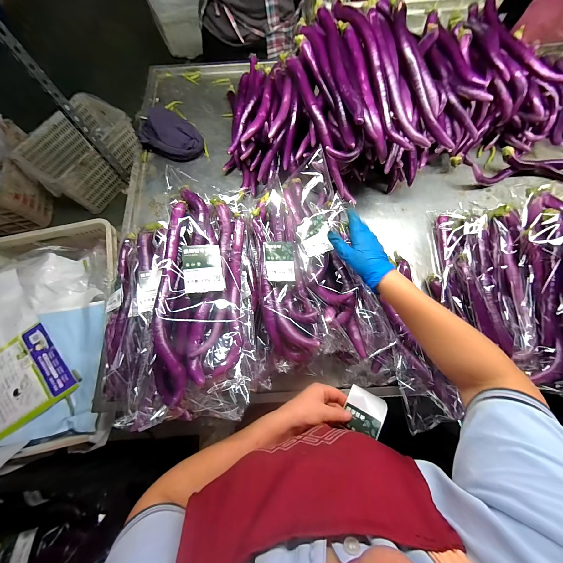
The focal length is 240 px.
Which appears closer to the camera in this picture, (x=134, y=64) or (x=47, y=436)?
(x=47, y=436)

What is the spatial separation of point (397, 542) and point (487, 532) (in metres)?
0.07

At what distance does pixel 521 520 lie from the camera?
181 millimetres

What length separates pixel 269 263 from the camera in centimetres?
46.0

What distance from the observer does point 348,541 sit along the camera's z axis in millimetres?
184

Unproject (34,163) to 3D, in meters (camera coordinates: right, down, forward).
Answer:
(-1.451, -0.692, 1.407)

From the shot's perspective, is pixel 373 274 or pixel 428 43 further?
pixel 428 43

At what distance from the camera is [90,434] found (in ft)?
1.82

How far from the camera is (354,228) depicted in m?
0.42

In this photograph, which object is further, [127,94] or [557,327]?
[127,94]

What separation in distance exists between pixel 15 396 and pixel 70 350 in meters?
0.16

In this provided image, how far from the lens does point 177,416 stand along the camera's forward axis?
0.34 metres

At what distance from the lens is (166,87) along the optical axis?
0.81 meters

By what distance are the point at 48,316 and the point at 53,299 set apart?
1.86 inches

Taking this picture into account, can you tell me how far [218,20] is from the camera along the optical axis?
0.81 m

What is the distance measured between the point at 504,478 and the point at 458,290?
39.0 cm

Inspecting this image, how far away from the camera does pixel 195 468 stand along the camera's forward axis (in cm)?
33.9

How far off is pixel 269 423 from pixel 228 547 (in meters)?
0.17

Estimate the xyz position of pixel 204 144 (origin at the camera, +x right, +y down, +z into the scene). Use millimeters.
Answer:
(-238, -422, 739)

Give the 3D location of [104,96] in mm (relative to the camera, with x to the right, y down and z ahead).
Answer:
(-1288, -1345, 1740)

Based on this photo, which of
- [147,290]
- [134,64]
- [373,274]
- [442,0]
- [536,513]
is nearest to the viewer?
[536,513]

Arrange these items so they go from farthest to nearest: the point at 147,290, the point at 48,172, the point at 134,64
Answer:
the point at 134,64 > the point at 48,172 > the point at 147,290

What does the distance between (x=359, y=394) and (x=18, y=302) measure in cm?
90.3
